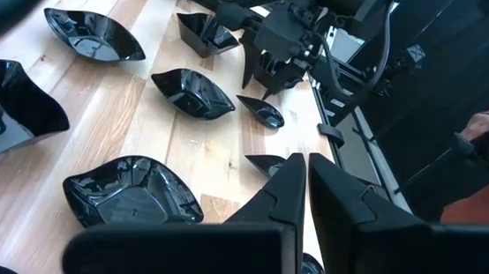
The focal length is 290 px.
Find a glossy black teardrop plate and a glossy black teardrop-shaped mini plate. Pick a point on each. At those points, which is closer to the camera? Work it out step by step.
Glossy black teardrop plate: pixel (196, 96), depth ≈ 36.1 cm
Glossy black teardrop-shaped mini plate: pixel (131, 191), depth ≈ 24.5 cm
Depths: 24.5 < 36.1
Closer to the camera: glossy black teardrop-shaped mini plate
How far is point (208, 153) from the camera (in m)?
0.35
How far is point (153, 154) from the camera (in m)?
0.31
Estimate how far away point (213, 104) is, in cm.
36.9
